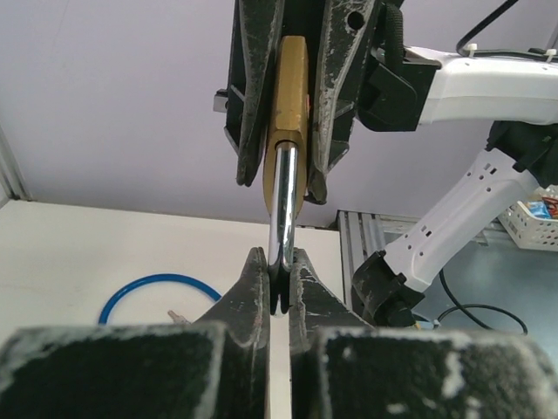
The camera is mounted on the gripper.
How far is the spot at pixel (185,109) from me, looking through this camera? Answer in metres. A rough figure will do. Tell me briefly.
Around 0.73 meters.
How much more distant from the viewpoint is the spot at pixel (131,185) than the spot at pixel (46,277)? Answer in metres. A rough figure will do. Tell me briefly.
About 0.22 meters.
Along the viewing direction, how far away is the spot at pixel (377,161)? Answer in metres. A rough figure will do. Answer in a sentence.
I'd estimate 0.75 meters.
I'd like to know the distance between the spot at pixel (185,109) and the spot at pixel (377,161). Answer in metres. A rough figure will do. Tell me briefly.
0.39 meters
